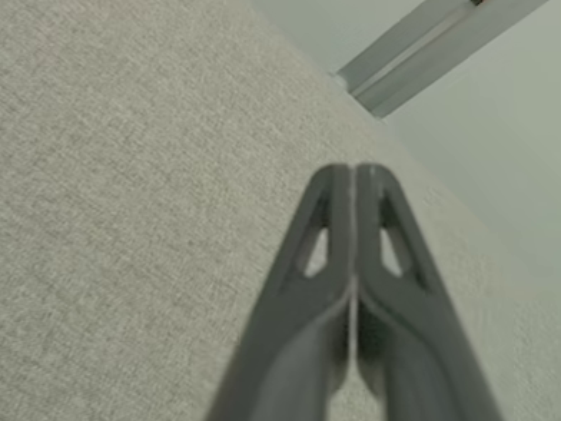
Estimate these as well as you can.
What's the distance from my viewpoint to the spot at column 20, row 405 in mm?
189
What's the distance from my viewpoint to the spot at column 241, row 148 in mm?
313
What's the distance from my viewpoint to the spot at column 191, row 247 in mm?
259
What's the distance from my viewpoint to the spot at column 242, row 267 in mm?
272
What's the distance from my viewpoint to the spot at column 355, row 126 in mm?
424
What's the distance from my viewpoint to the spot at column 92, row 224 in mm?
233
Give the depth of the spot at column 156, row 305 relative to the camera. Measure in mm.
234
